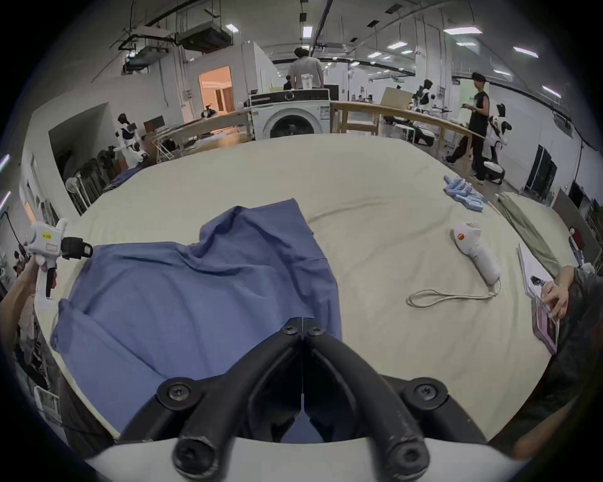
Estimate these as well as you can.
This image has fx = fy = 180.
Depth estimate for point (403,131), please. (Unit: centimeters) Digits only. 211.4
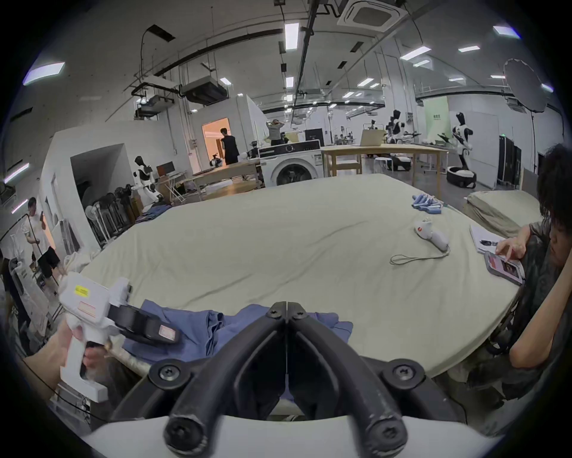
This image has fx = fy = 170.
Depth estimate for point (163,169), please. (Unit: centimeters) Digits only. 426.3
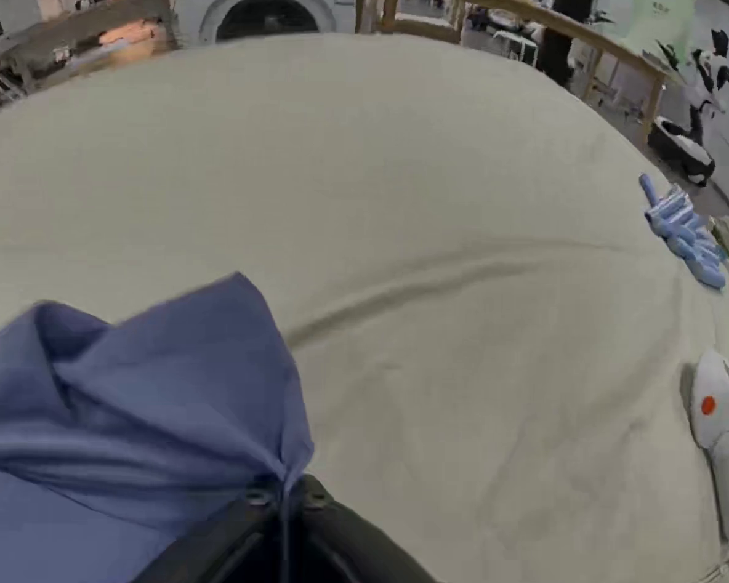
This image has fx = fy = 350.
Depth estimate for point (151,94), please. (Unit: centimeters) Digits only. 38.1
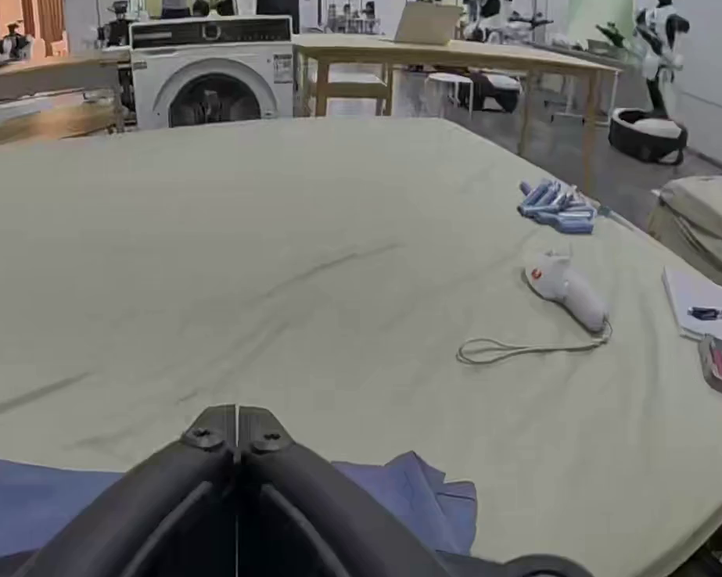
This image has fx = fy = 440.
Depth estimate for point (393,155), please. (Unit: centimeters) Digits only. 91.1
